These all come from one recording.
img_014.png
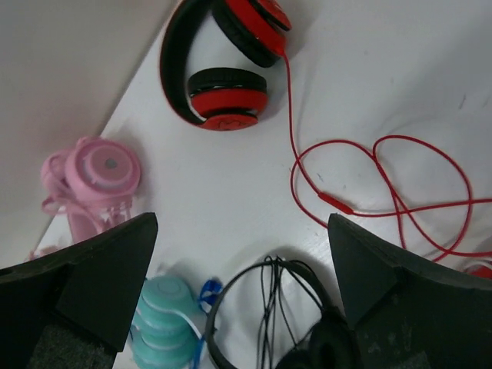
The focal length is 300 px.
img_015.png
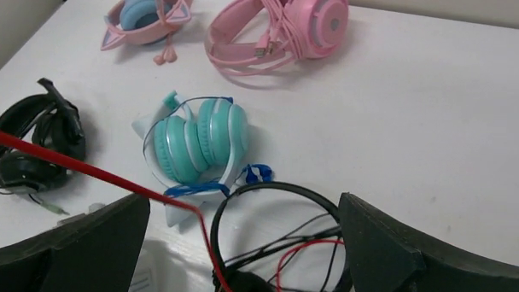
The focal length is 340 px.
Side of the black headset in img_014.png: right.
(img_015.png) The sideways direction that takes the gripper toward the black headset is left.
